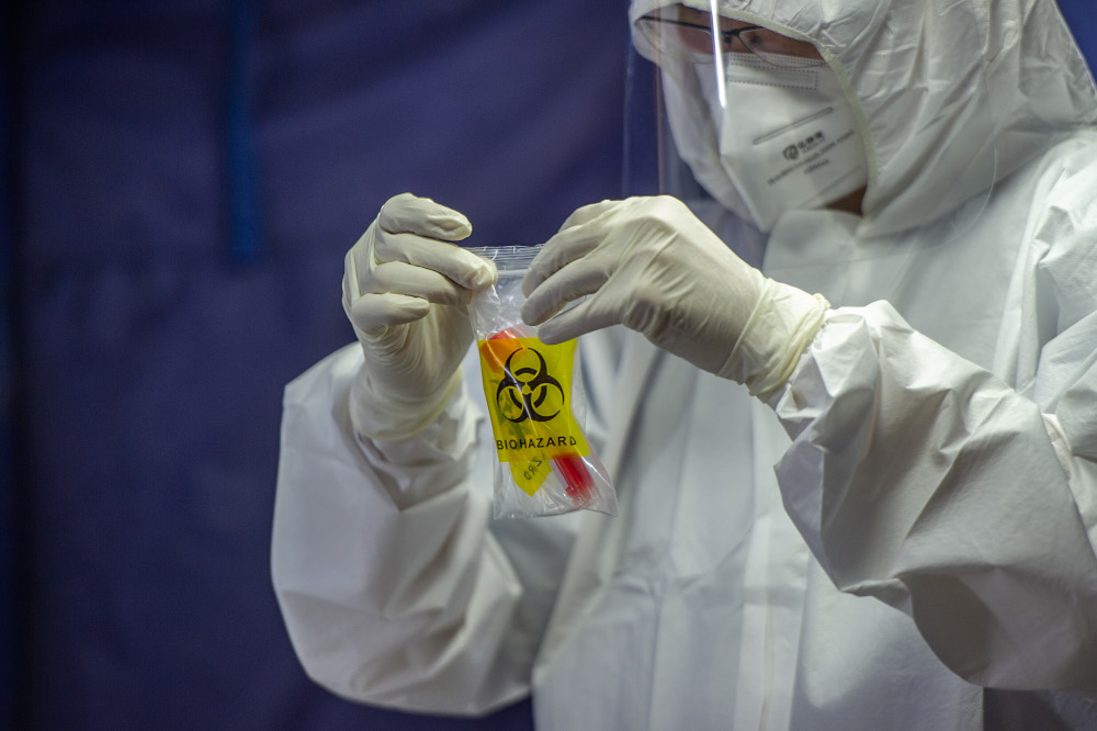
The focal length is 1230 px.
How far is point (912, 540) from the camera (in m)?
0.681
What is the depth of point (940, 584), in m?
0.681
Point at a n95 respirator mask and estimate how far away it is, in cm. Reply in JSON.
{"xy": [775, 138], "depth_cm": 82.6}
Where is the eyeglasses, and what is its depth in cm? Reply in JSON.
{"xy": [731, 42], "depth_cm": 81.9}
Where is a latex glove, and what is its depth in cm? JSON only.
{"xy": [669, 291], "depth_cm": 71.2}
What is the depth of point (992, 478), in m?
0.673
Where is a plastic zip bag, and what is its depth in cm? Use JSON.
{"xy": [534, 404], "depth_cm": 71.0}
